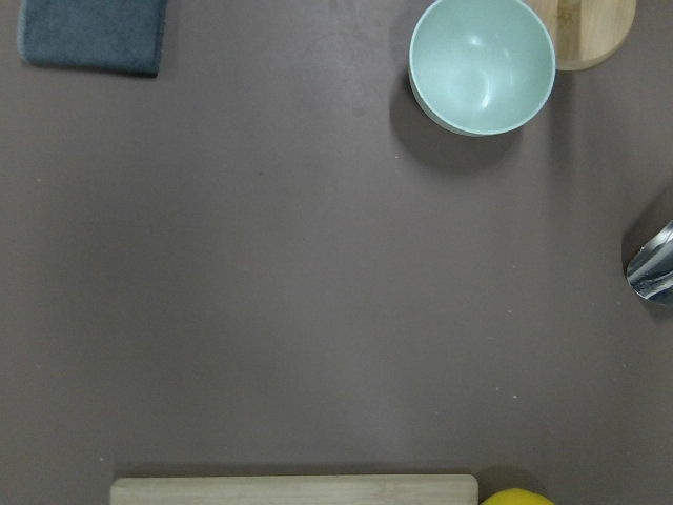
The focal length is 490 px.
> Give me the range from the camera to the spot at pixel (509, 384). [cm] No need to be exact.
About 48 centimetres.
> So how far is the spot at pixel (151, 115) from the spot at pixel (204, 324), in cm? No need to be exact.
About 20 centimetres.
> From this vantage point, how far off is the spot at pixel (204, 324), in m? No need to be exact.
About 0.45 metres.
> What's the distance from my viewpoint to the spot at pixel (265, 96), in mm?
About 470 millimetres.
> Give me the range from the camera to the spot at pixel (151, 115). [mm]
About 459 millimetres.
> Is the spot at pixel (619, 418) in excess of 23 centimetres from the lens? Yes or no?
Yes.
